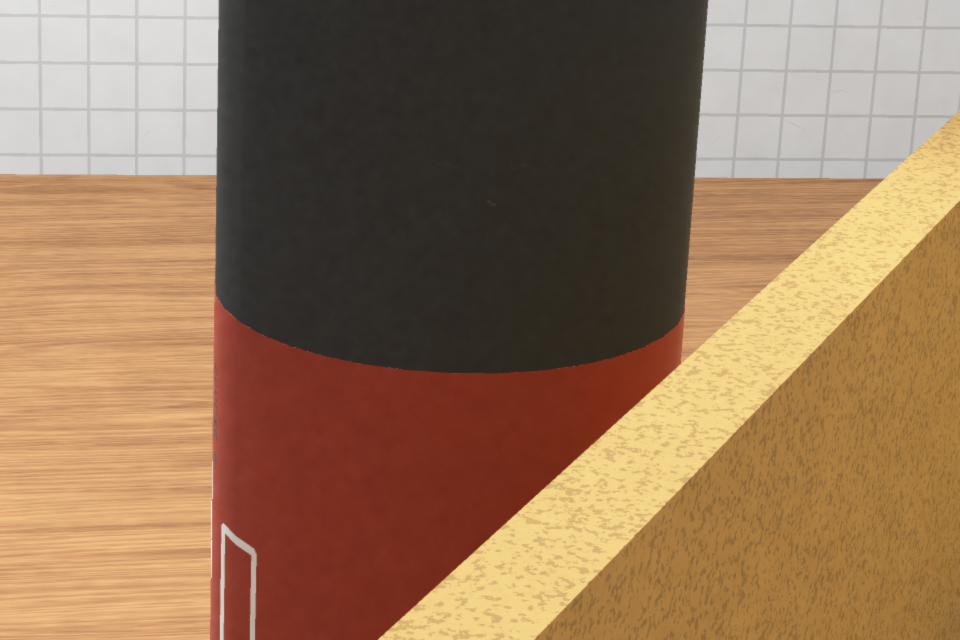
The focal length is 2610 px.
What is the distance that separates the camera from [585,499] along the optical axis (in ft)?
0.78

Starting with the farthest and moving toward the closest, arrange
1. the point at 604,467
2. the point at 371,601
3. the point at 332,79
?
1. the point at 371,601
2. the point at 332,79
3. the point at 604,467

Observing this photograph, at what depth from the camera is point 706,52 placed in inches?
127.04

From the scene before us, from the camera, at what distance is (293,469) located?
0.46 meters

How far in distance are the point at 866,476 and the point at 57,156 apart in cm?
291.0

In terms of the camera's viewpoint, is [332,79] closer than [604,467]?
No

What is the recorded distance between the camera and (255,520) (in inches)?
18.66

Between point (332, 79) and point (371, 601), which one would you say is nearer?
point (332, 79)

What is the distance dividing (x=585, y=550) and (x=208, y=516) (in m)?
2.04

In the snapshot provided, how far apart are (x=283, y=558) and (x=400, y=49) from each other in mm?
99

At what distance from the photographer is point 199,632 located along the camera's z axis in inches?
80.22

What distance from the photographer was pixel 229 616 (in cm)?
48.9

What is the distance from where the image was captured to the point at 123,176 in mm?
3172

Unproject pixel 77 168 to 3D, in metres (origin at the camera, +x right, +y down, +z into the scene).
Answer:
(-0.489, -0.184, 3.168)

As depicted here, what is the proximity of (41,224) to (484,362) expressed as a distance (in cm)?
258.5

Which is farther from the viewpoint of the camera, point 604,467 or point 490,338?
point 490,338

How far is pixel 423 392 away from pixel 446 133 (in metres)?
0.05

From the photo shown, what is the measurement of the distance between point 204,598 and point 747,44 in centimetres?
138.4

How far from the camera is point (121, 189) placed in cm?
312.1

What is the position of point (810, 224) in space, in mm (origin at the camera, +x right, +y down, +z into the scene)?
(395, -114, 3117)

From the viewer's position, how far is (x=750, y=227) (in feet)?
10.15

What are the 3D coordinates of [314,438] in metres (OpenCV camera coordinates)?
(-0.029, 0.021, 0.459)

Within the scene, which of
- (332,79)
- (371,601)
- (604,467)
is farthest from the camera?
(371,601)
